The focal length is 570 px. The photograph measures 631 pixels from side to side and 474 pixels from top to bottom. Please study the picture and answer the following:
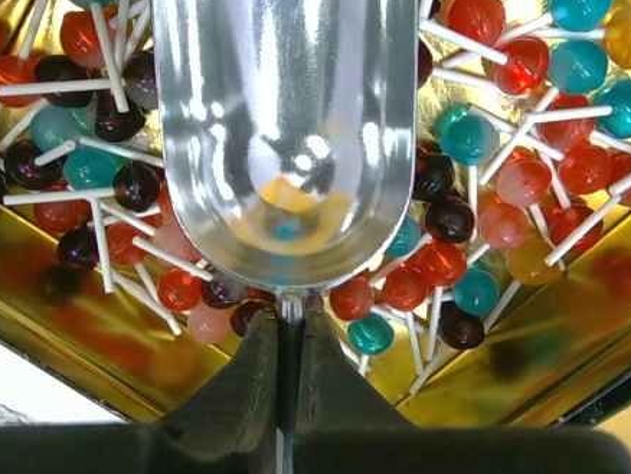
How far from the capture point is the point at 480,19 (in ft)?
0.440

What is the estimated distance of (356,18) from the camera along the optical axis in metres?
0.118

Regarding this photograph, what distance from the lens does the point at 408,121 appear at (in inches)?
4.92

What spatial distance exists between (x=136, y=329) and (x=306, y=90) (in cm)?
10.4

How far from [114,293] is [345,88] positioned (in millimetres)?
108

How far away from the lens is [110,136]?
0.157 meters

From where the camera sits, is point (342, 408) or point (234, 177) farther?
point (234, 177)

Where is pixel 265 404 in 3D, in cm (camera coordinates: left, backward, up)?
(0.8, -8.7, -2.6)

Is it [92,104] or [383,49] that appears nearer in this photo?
[383,49]

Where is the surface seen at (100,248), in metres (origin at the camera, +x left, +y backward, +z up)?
(0.066, -0.172, -0.004)

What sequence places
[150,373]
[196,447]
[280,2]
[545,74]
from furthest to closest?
1. [150,373]
2. [545,74]
3. [280,2]
4. [196,447]

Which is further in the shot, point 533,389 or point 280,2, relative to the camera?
point 533,389

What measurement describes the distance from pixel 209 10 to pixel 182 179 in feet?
0.120

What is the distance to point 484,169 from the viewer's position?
0.160 metres

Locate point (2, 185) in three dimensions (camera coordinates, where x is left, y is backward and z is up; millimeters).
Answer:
(95, -171, 16)

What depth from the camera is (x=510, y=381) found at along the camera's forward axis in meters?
0.167

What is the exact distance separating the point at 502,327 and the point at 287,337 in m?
0.088

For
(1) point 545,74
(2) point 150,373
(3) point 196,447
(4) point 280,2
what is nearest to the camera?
(3) point 196,447

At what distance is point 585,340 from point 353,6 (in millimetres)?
107

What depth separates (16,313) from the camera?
0.154 meters

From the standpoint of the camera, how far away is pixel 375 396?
0.089 m

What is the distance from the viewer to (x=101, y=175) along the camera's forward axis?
0.164m

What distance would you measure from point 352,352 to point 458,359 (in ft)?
0.118
